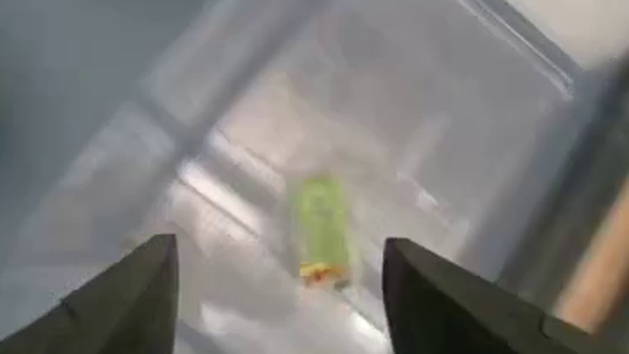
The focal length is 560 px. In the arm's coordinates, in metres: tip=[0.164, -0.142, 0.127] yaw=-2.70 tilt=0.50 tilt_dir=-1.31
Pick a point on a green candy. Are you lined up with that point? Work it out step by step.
Green candy: pixel (317, 228)
Going straight down, the gripper lands at: (228, 246)
Offset right in the picture ≈ 0.039 m
Offset up in the picture ≈ 0.008 m
Picture right, in the arm's axes = (cos(yaw), sin(yaw)) = (cos(-2.70), sin(-2.70)) = (-0.904, -0.427)
Picture up, in the arm's axes = (-sin(yaw), cos(yaw)) = (0.427, -0.904)
Move = offset right * picture right + offset up * picture up = 0.039 * (-0.904, -0.427) + 0.008 * (0.427, -0.904) = (-0.032, -0.024) m
New position = tip + move = (0.164, -0.142) + (-0.032, -0.024) = (0.132, -0.166) m
Length of the move = sqrt((-0.032)^2 + (-0.024)^2) = 0.040 m
Lined up (within 0.02 m)? 0.040 >= 0.02, so no
